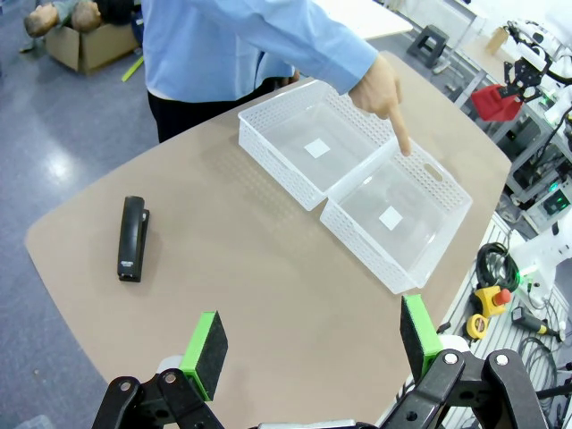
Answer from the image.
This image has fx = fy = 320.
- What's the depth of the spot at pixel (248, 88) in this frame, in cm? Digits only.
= 70.3
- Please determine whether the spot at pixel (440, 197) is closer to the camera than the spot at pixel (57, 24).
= yes
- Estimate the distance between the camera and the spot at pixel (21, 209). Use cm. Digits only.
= 124.0
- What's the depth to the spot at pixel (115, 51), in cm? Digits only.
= 179.9
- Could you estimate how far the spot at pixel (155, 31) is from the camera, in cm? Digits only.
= 51.4
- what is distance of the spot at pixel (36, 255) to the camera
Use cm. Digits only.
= 39.8
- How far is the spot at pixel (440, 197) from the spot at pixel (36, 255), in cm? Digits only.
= 79.2
